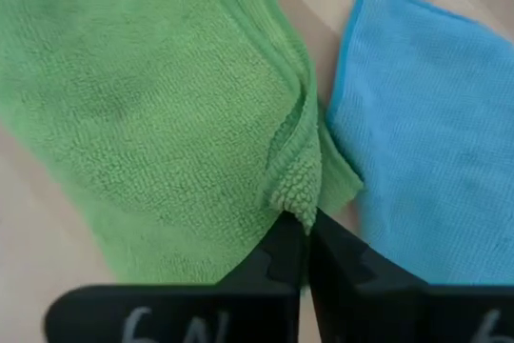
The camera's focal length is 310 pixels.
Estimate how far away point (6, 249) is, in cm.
18.8
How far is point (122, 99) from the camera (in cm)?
17.2
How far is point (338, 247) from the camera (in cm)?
7.3
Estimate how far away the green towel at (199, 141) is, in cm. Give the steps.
Real size ≈ 17.5 cm
Edges: (21, 141), (331, 141)
Size in the image = 331 - 21 = 310 px
Distance = focal length × real size / size in the image = 310 × 17.5 / 310 = 17.5 cm
